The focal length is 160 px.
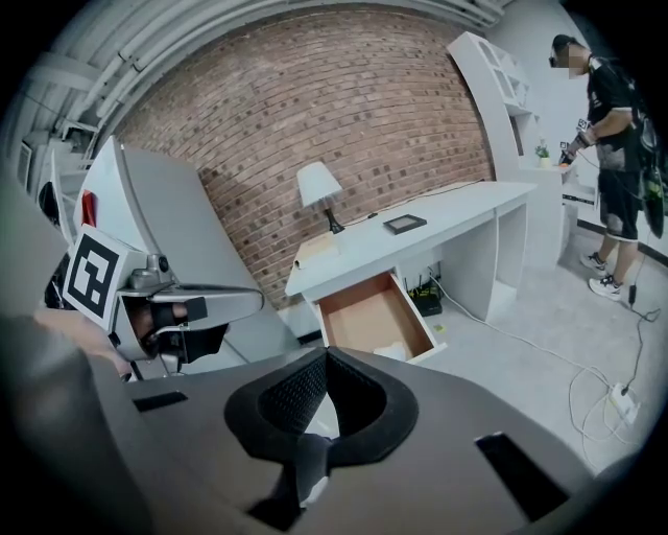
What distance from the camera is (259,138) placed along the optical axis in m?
0.713

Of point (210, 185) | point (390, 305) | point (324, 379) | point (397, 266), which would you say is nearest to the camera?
point (324, 379)

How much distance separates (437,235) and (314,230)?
0.686 metres

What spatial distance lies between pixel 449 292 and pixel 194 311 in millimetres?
1308

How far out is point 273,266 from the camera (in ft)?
3.323

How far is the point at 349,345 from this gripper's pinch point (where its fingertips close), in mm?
476

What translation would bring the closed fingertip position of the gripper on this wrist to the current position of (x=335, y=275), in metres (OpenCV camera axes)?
(0.015, -0.033, 0.312)

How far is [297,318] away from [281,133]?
1218mm

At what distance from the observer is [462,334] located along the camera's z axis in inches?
28.98

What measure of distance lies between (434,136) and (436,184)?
35.1cm

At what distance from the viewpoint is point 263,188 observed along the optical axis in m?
0.828

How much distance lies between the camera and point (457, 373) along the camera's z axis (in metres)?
0.582

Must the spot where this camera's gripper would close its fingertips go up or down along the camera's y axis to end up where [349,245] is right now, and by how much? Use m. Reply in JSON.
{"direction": "up", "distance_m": 0.138}

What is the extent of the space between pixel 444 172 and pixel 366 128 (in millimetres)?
634

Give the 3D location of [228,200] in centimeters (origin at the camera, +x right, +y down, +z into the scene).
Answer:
(-63.5, -41.2, 81.7)

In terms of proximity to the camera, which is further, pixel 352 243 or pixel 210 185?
pixel 210 185

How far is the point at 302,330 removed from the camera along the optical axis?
117.6 centimetres

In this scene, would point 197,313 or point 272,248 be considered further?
point 272,248

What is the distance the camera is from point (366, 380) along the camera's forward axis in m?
0.069

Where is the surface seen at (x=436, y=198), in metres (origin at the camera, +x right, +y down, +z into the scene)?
(0.550, -0.368, 0.706)

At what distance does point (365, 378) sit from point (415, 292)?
1.236 metres

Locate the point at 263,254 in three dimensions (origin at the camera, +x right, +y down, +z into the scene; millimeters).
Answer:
(-446, -87, 973)

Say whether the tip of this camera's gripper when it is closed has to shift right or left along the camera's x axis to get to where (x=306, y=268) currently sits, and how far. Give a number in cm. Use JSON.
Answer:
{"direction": "left", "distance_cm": 8.1}

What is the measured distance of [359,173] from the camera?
2.832 feet

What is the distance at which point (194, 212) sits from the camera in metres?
0.590

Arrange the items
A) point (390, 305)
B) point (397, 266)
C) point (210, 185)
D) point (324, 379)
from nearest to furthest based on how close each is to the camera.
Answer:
1. point (324, 379)
2. point (397, 266)
3. point (390, 305)
4. point (210, 185)
